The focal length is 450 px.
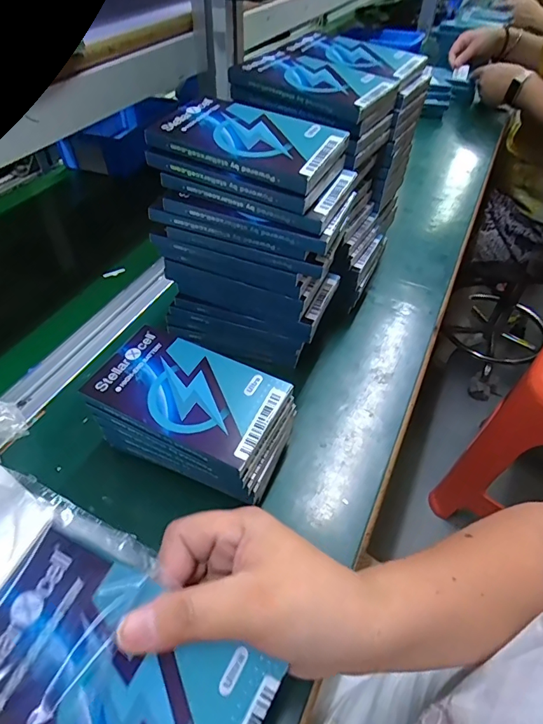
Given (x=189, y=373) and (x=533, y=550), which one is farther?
(x=189, y=373)

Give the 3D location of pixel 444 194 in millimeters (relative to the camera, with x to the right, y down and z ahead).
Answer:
(278, -268, 726)

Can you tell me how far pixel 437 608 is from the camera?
9.50 inches

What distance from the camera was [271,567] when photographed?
21.8 centimetres

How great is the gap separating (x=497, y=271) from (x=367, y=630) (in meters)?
1.041

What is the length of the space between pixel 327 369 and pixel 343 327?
0.239 feet

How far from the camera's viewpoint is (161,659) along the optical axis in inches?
7.94

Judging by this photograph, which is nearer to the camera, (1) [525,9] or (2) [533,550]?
(2) [533,550]

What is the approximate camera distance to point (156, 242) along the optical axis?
1.266ft

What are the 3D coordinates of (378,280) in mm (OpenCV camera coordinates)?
(129, -99, 549)

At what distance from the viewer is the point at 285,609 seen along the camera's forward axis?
207mm

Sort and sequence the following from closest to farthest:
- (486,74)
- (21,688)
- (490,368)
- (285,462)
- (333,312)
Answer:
(21,688), (285,462), (333,312), (486,74), (490,368)

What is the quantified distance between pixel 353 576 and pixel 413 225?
0.528m

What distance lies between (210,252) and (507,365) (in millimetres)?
1254

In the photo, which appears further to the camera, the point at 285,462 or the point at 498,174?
the point at 498,174

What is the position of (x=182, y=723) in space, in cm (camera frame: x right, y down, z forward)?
(-4.0, 16.0, 20.1)

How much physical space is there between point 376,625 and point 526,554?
11.4 centimetres

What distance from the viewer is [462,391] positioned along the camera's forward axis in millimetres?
1381

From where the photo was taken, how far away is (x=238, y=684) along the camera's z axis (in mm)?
212

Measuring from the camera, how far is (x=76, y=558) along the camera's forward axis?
0.654 feet

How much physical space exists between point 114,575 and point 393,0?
75.03 inches

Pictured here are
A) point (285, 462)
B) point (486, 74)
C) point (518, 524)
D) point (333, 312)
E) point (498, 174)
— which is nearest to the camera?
point (518, 524)

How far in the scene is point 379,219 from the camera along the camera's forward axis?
0.507 m
